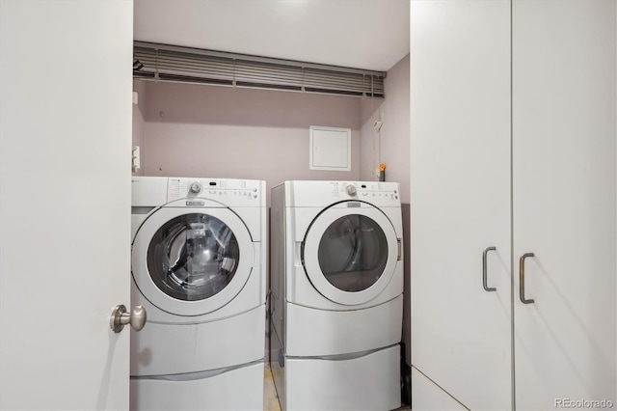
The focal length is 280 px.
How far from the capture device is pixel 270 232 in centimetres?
223

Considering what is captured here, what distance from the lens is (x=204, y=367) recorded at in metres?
1.46

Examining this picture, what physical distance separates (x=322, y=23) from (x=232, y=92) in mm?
977

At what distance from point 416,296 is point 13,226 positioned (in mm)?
1158

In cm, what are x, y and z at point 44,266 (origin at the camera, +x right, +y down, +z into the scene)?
(-37, 9, 40)

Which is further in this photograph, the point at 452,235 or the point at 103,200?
the point at 452,235

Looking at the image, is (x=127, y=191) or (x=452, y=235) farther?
(x=452, y=235)

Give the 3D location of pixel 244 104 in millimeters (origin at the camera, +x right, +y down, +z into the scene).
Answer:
(-526, -827, 2320)

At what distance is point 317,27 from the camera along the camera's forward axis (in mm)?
1654

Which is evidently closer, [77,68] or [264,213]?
[77,68]

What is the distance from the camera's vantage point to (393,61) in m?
2.05

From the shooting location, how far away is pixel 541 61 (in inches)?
27.7

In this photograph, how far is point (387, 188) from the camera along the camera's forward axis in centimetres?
172

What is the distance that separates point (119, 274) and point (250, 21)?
1.52 meters

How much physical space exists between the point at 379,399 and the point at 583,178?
1.58 m

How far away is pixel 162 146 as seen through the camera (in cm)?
214

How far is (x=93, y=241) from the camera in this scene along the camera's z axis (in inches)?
20.8

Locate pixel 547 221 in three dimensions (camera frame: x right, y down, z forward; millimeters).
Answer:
(589, 39, 698)

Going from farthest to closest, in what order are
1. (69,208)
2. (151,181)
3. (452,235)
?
(151,181) → (452,235) → (69,208)

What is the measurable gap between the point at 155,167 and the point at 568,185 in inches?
90.6

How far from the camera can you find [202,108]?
2.23 metres

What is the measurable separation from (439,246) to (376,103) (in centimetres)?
166

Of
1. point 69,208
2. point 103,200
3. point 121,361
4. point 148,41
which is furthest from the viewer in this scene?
point 148,41
